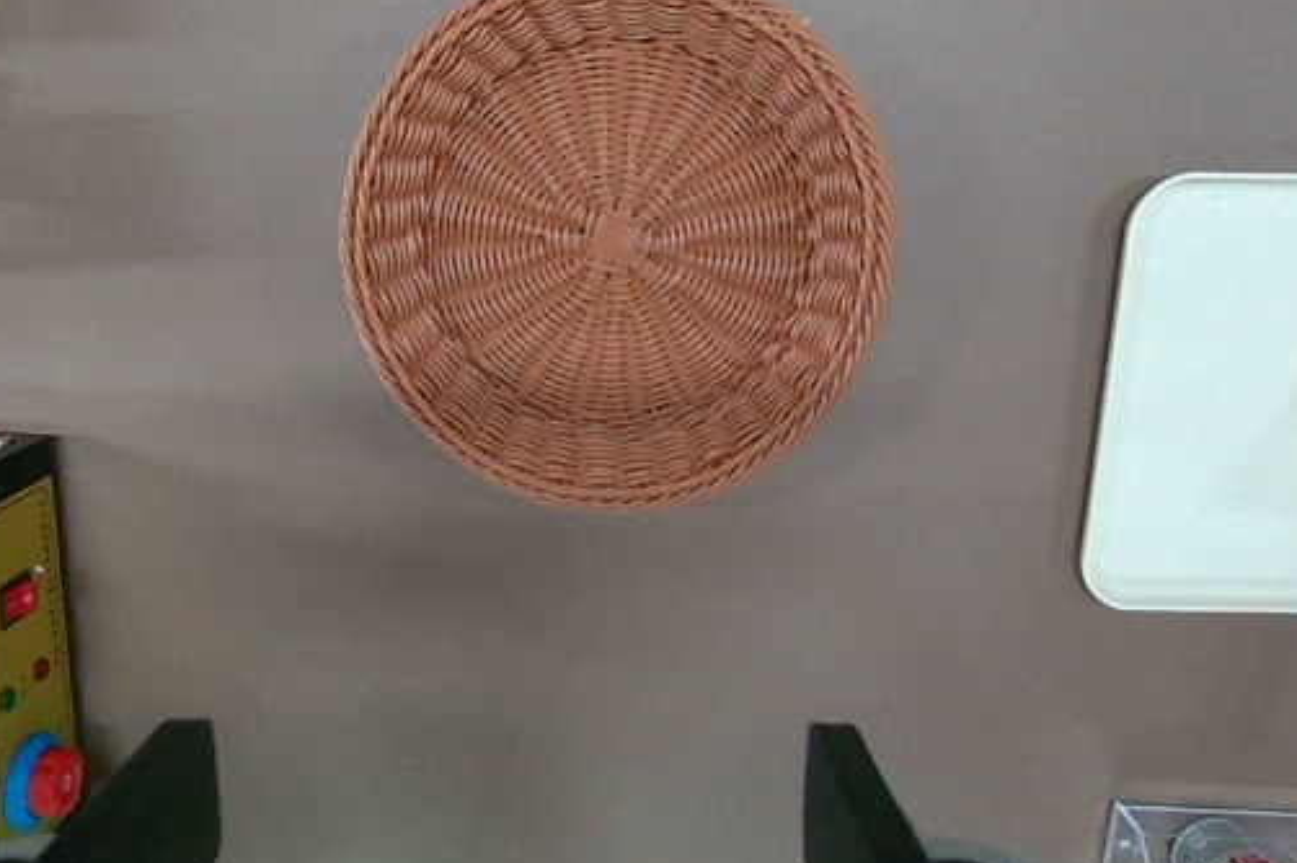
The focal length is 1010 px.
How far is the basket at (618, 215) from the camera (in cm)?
53.0
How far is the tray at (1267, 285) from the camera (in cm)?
62.1
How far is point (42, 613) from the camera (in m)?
0.613
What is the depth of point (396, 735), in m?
0.671
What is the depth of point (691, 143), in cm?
55.8
